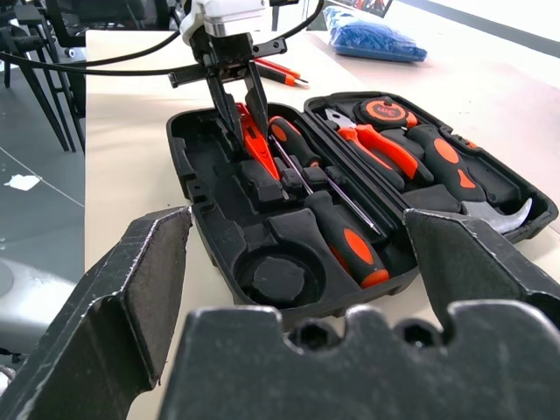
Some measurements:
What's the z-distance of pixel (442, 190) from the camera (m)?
It's 0.29 meters away.
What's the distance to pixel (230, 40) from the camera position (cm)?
28 centimeters or so.
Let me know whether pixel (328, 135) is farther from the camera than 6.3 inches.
yes
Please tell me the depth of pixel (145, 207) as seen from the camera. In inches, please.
It's 11 inches away.
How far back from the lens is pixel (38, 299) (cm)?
Close to 36 centimeters.
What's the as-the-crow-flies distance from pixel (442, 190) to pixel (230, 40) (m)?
About 0.22 meters apart.
